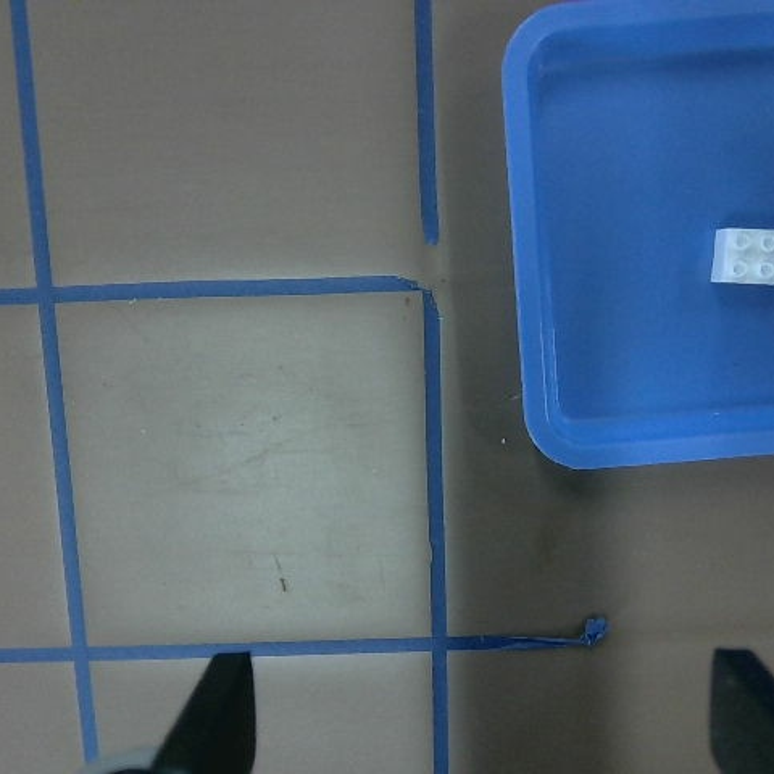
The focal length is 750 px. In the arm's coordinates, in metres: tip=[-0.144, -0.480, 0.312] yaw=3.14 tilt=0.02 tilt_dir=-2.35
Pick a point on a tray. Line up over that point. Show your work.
Tray: at (666, 128)
Going straight down, the gripper lands at: (446, 428)
Error right in the picture ≈ 0.137 m
Error up in the picture ≈ 0.182 m
Picture right, in the arm's axes = (cos(yaw), sin(yaw)) = (cos(3.14), sin(3.14)) = (-1.000, 0.002)
Picture up, in the arm's axes = (-sin(yaw), cos(yaw)) = (-0.002, -1.000)
Move = error right * picture right + error up * picture up = 0.137 * (-1.000, 0.002) + 0.182 * (-0.002, -1.000) = (-0.137, -0.182) m
Goal = tip + move = (-0.144, -0.480) + (-0.137, -0.182) = (-0.281, -0.662) m
Length of the move = sqrt((-0.137)^2 + (-0.182)^2) = 0.228 m
Lined up already (within 0.02 m)? 0.228 >= 0.02, so no
